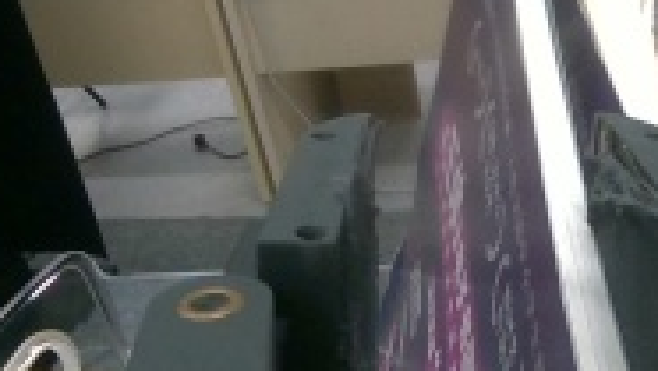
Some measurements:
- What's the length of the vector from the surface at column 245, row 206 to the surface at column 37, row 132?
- The straight-line distance between the surface at column 245, row 206 and the surface at column 37, row 132 is 0.55 m.
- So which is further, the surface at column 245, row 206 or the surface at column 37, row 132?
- From the camera's viewpoint, the farther of the surface at column 245, row 206 and the surface at column 37, row 132 is the surface at column 245, row 206.
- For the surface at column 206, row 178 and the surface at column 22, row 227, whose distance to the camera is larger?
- Between the surface at column 22, row 227 and the surface at column 206, row 178, the one that lies farther from the camera is the surface at column 206, row 178.
